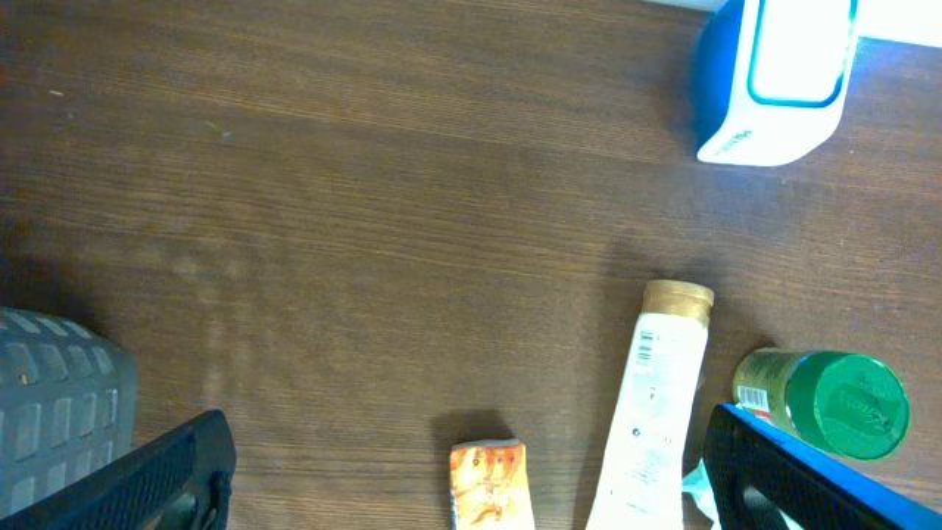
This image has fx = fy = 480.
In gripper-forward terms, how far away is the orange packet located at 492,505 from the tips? Approximately 14.9 cm.
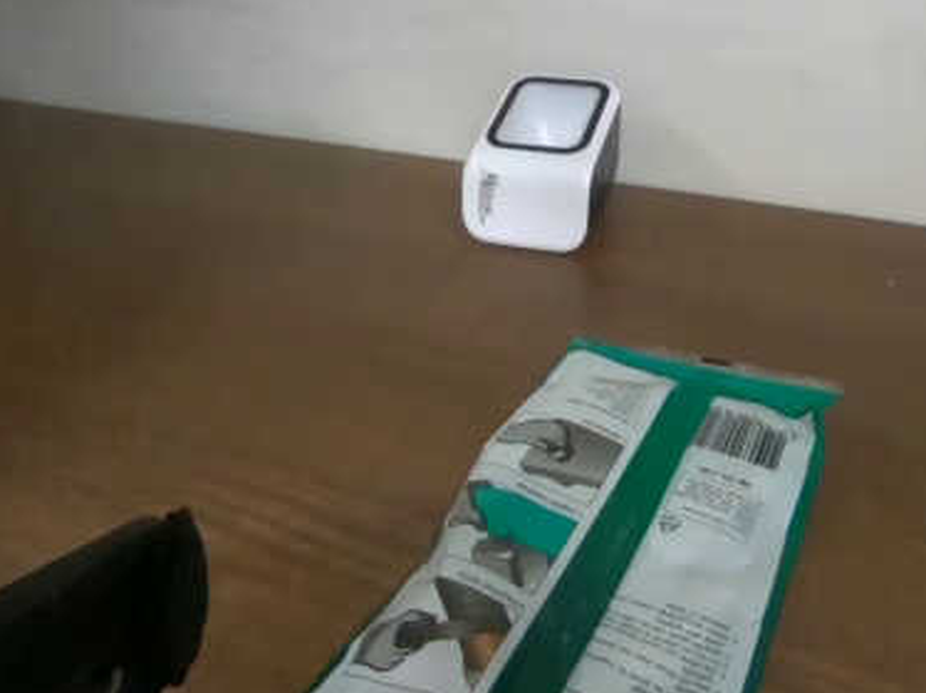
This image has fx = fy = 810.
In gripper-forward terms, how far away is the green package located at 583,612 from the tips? Approximately 13.0 cm.
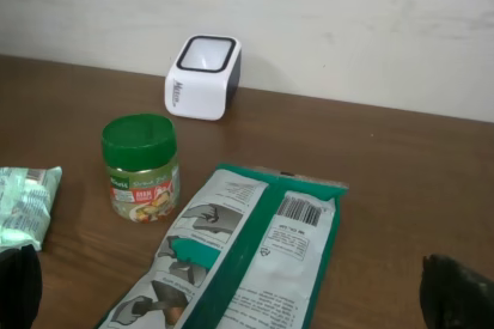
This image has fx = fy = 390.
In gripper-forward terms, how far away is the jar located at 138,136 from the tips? Approximately 23.3 cm.
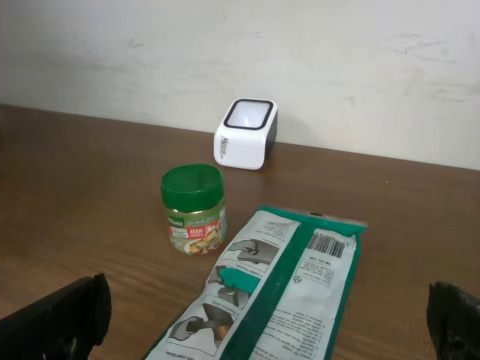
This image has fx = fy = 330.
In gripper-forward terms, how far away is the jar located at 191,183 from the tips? Approximately 23.4 cm.
